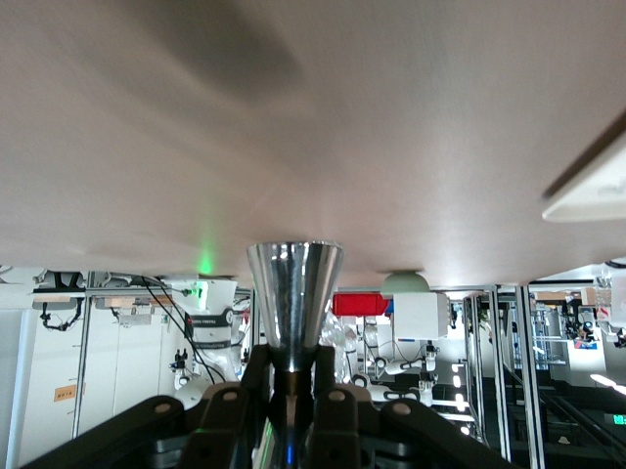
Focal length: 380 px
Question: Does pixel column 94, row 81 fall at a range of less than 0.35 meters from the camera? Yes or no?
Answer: Yes

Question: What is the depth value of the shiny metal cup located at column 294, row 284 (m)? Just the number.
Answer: 0.142

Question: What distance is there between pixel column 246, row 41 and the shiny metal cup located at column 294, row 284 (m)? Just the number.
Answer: 0.086

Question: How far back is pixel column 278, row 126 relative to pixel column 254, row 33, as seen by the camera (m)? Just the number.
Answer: 0.064

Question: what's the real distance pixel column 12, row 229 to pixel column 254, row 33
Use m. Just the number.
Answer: 0.439

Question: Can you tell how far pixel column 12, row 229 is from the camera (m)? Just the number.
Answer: 0.418

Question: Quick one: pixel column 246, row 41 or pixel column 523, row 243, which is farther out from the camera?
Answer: pixel column 523, row 243

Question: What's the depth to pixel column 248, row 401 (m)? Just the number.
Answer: 0.118

